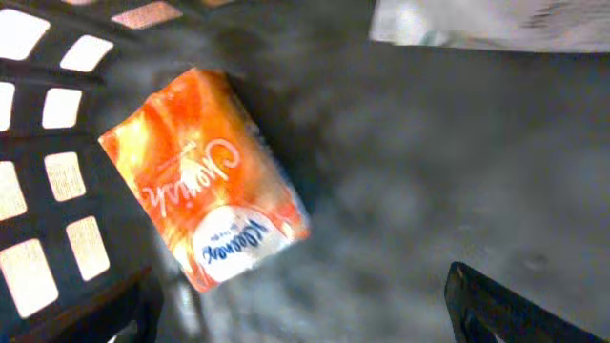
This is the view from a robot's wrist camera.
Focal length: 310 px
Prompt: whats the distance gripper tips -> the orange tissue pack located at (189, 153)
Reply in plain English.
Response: Right now, the orange tissue pack located at (189, 153) is 59 millimeters from the gripper tips.

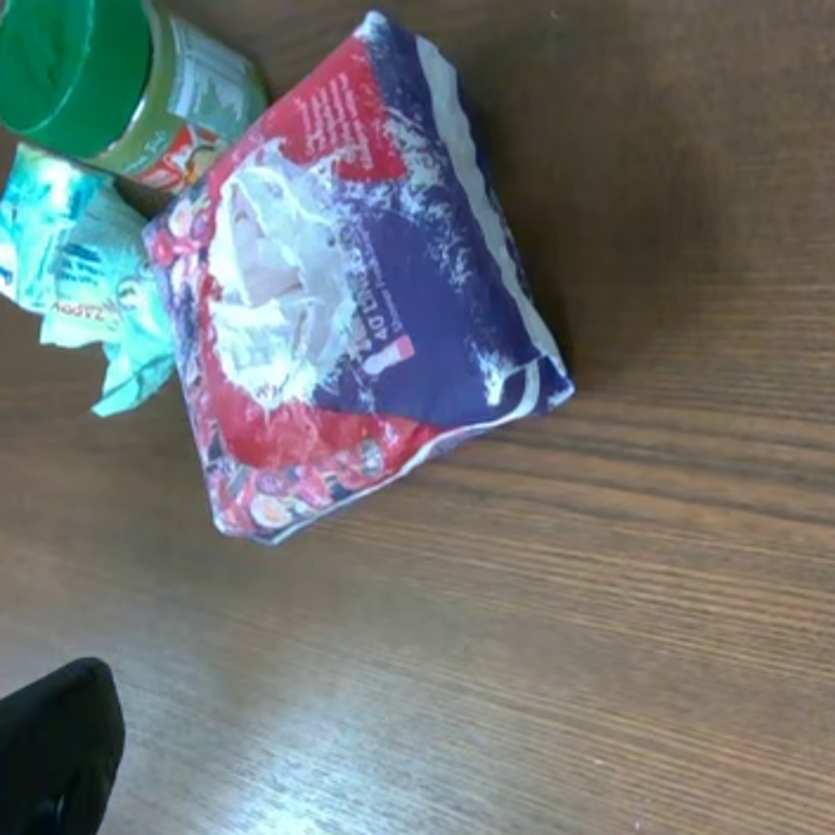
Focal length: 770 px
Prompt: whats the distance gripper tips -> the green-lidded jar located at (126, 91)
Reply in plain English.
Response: Right now, the green-lidded jar located at (126, 91) is 271 millimeters from the gripper tips.

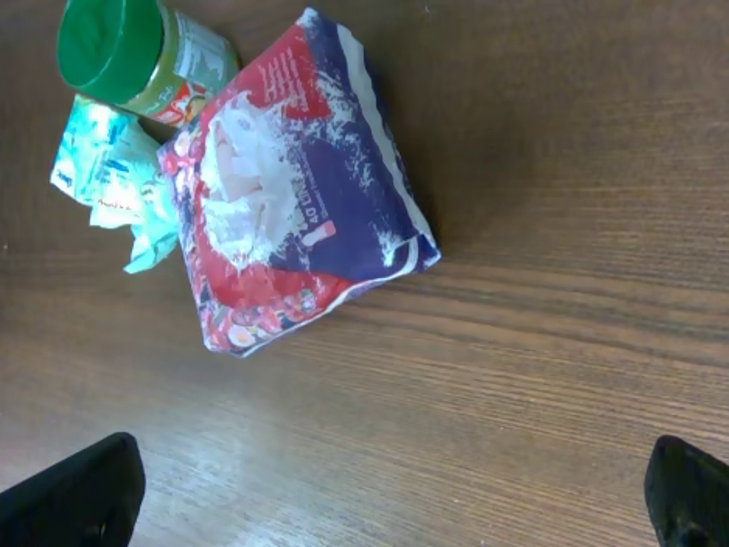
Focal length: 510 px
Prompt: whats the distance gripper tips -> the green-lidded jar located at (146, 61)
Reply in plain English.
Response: Right now, the green-lidded jar located at (146, 61) is 270 millimeters from the gripper tips.

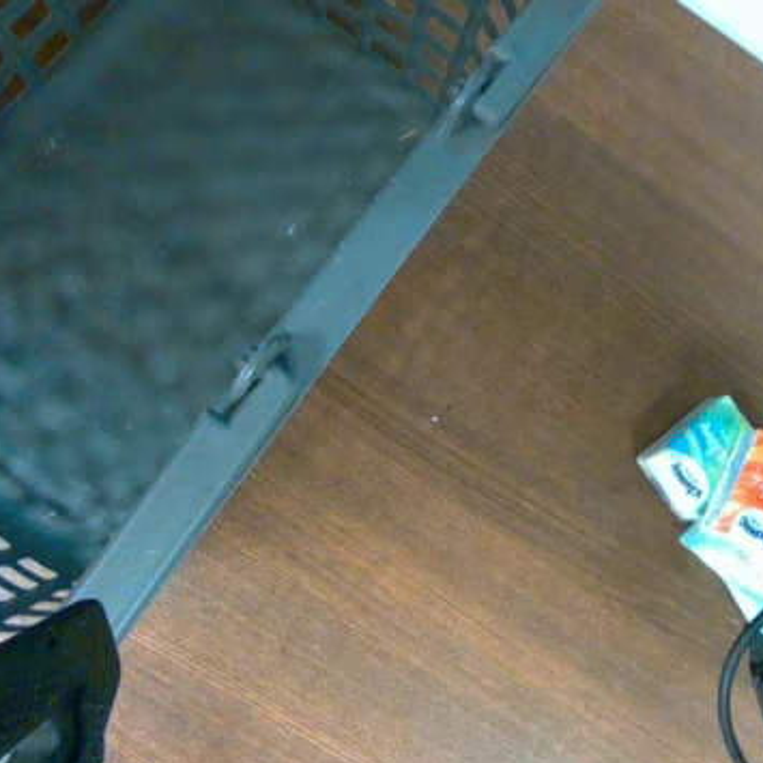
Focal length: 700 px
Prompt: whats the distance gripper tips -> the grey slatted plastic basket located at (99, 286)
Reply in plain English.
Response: Right now, the grey slatted plastic basket located at (99, 286) is 398 millimeters from the gripper tips.

